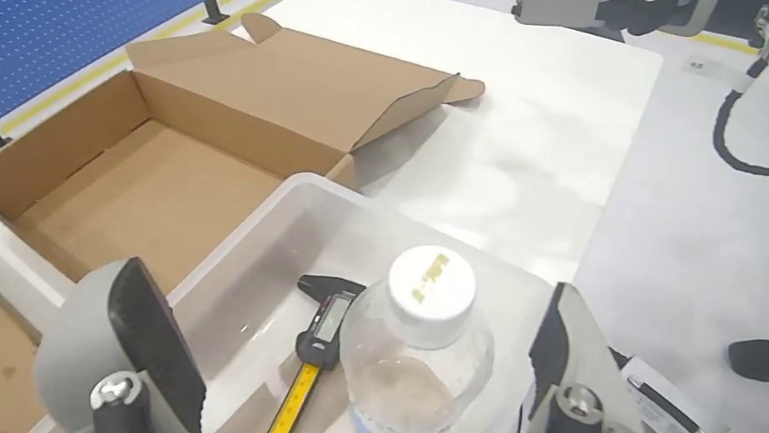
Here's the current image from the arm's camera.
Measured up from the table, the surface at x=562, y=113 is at 0 in.
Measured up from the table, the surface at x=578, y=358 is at 8 in.
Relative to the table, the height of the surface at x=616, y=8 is 7 in.
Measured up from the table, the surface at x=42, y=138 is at 2 in.
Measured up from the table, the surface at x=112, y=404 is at 8 in.
